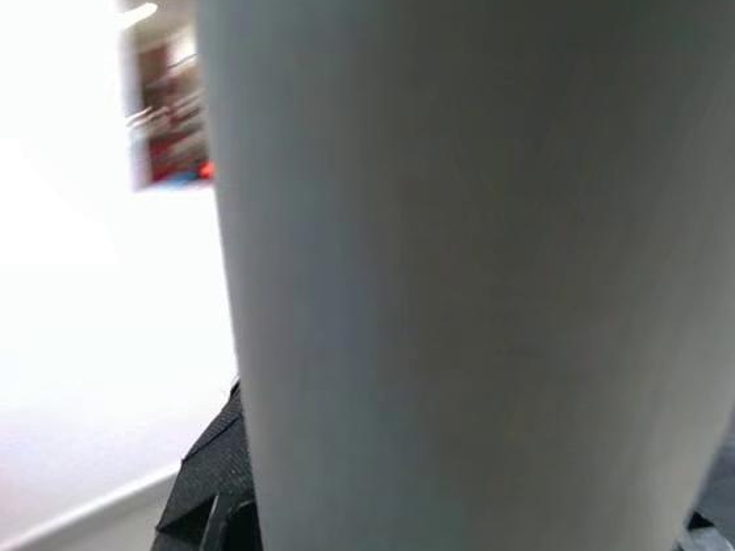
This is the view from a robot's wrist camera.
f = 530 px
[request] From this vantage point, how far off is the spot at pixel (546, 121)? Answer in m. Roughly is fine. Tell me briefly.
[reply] Seen from the camera, the spot at pixel (546, 121) lies at a depth of 0.04 metres.
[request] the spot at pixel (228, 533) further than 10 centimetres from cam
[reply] no
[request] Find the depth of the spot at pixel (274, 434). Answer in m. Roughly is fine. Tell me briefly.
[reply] The z-distance from the camera to the spot at pixel (274, 434) is 0.06 metres.
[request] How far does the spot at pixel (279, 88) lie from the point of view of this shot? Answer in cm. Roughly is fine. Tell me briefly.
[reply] The spot at pixel (279, 88) appears at a camera distance of 4 centimetres.
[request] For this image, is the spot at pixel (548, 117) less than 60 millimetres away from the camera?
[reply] yes
